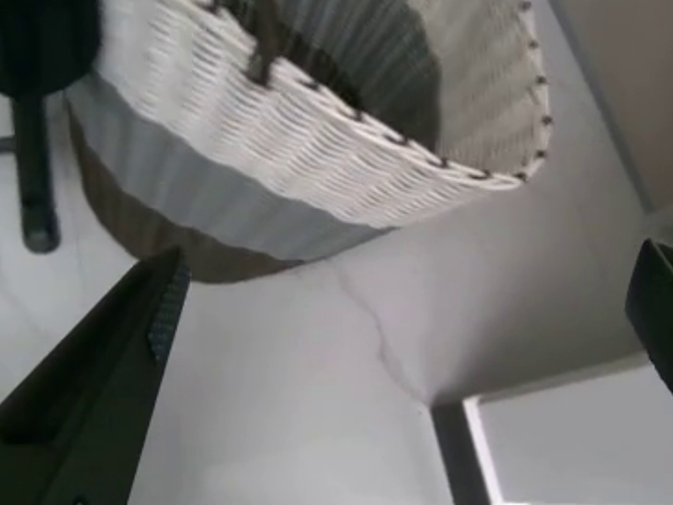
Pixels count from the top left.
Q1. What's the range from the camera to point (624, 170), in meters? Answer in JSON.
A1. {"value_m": 1.15}

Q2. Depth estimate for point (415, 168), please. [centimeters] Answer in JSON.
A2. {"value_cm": 42}

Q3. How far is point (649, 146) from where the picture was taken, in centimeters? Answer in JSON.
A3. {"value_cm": 111}

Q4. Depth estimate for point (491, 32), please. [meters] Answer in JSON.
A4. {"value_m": 0.54}

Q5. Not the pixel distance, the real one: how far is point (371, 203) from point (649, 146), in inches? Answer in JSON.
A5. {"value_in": 34}

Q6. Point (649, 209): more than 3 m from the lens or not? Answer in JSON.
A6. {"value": false}

